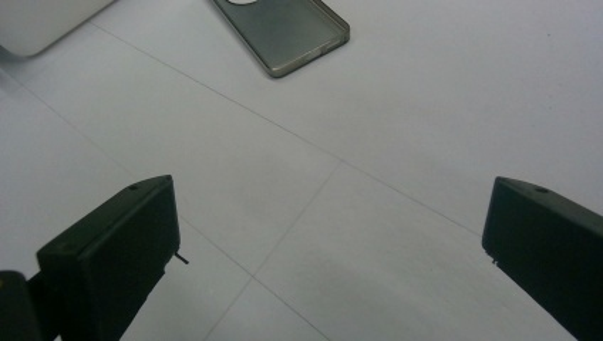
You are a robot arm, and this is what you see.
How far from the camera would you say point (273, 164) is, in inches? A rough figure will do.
The camera is 8 in from point (273, 164).
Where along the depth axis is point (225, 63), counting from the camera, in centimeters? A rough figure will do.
I'd say 27 cm.
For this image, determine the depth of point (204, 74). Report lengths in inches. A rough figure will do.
About 11 in from the camera.
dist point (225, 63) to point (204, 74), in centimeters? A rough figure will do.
It comes to 2 cm.
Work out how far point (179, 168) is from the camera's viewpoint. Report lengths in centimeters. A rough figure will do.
Looks like 22 cm.
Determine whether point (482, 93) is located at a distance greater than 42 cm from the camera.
no
